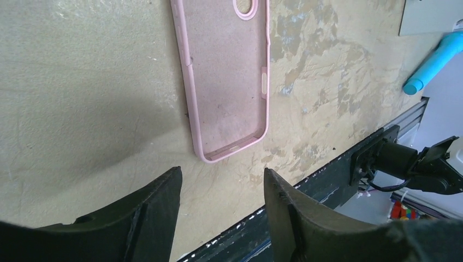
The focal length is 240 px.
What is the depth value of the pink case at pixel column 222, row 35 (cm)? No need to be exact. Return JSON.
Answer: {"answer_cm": 17}
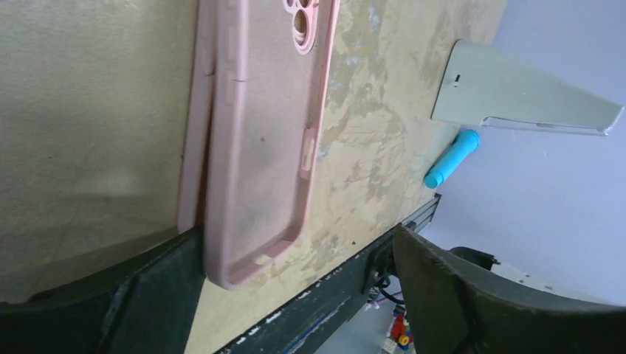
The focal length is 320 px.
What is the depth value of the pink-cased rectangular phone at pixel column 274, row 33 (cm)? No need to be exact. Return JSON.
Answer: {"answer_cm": 14}
